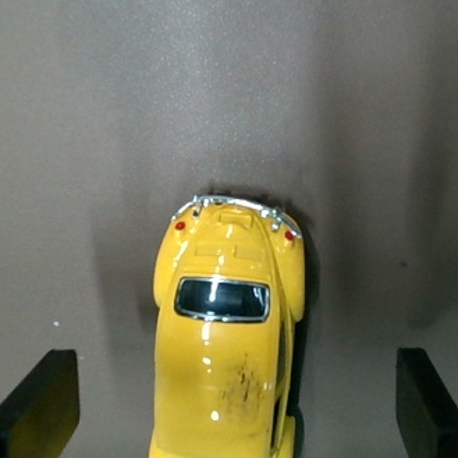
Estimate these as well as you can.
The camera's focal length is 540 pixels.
lateral delta fingertips to the yellow beetle car seen at [230, 267]
Report lengths in mm.
1 left
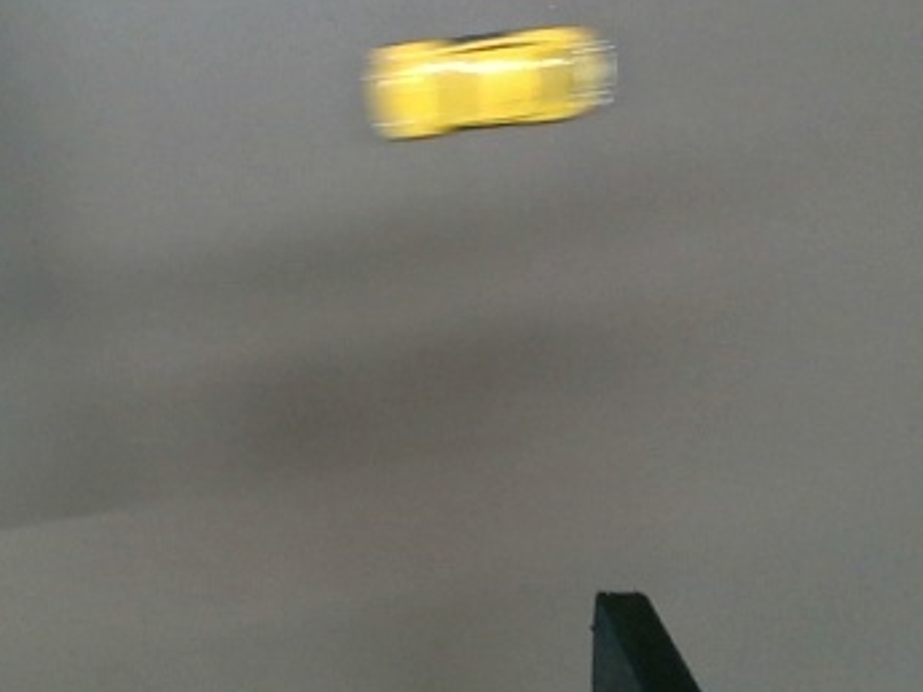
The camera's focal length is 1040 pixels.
lateral delta fingertips to the yellow beetle car seen at [548, 73]
Report lengths in mm.
105 right
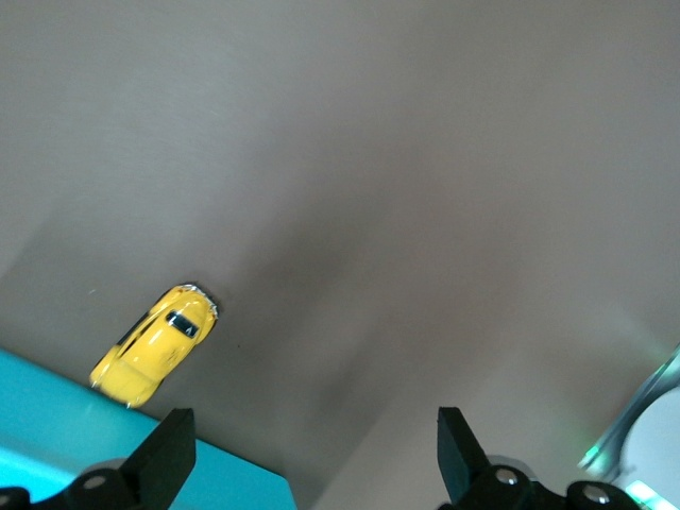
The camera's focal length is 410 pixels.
lateral delta fingertips to the yellow beetle car seen at [133, 369]
Report lengths in mm.
151 left
